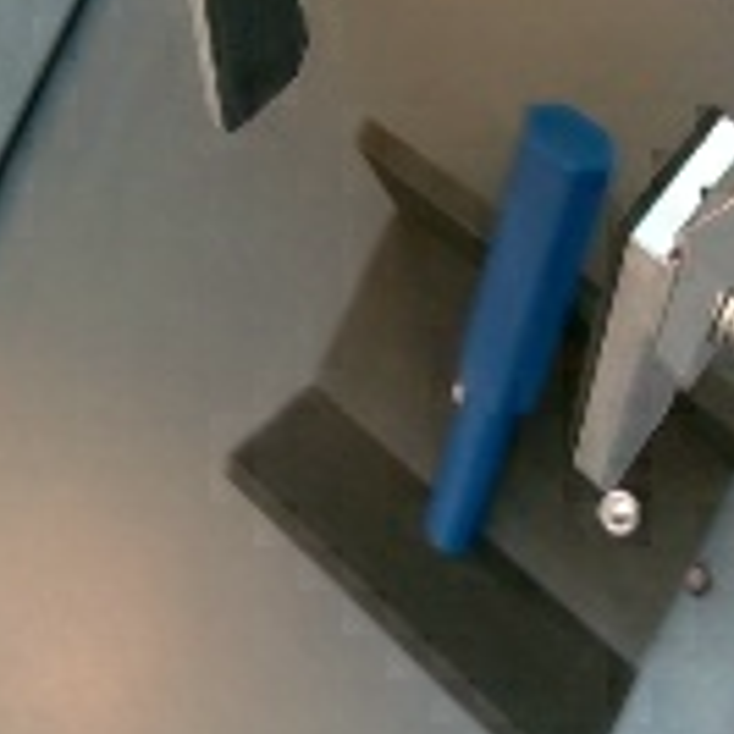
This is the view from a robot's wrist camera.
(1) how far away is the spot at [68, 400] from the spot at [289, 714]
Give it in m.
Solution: Approx. 0.120 m
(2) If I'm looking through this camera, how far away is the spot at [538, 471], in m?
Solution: Approx. 0.254 m
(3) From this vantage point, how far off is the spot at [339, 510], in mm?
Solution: Approx. 247 mm
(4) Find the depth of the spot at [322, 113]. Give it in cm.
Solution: Approx. 29.9 cm
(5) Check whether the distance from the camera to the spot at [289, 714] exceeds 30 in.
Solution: No
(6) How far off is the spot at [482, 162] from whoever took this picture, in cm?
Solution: Approx. 28.0 cm
